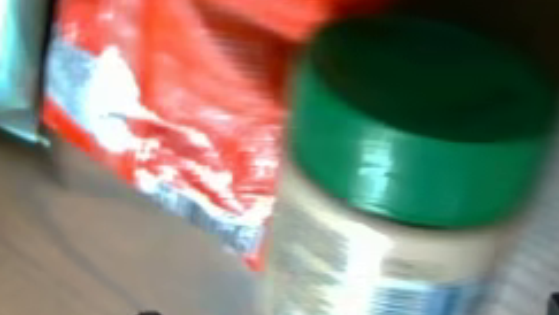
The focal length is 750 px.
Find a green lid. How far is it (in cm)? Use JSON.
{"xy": [422, 104], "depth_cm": 17.5}
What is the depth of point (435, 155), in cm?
16.5
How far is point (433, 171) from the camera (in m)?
0.166
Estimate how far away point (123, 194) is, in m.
0.292
